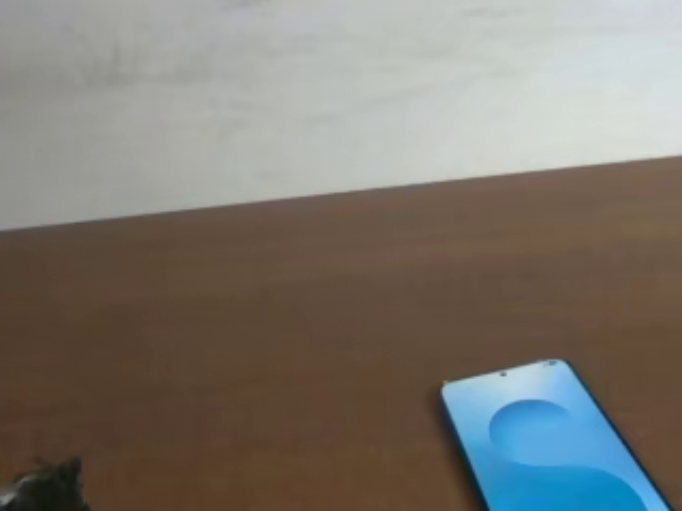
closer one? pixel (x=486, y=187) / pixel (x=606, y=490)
pixel (x=606, y=490)

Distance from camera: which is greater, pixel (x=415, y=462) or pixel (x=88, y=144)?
pixel (x=88, y=144)

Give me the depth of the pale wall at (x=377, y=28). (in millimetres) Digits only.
566

